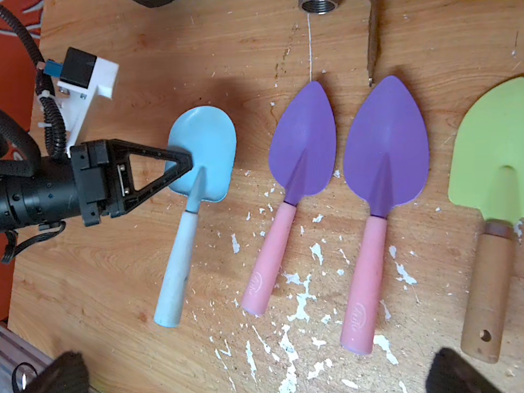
Right now, the light blue shovel @ (203,134) is 29.2 cm from the gripper tips.
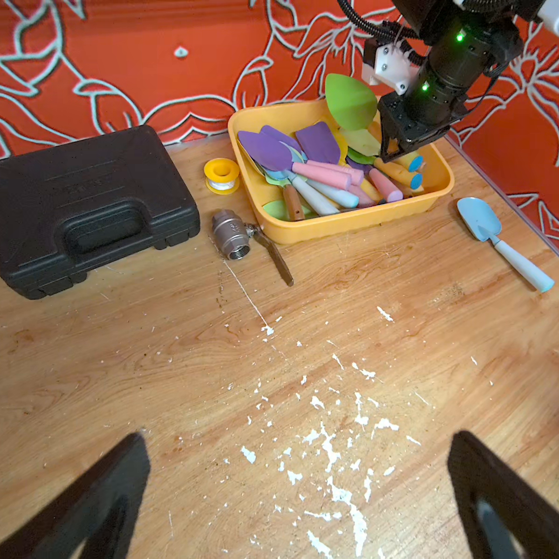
Right now, the black tool case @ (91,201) is 43.6 cm from the gripper tips.
